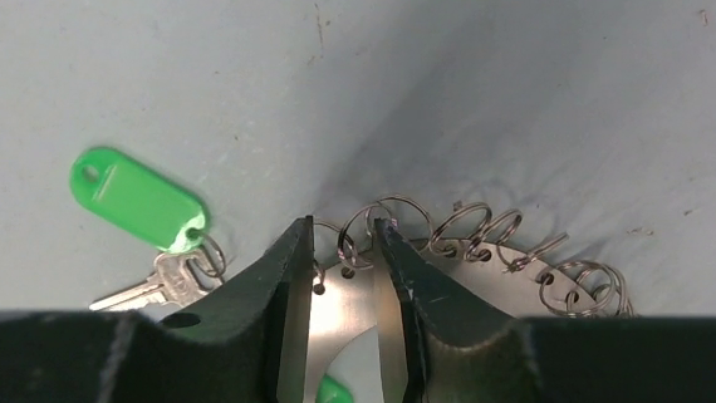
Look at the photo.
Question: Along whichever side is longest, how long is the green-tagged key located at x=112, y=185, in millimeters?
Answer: It's 49 mm long.

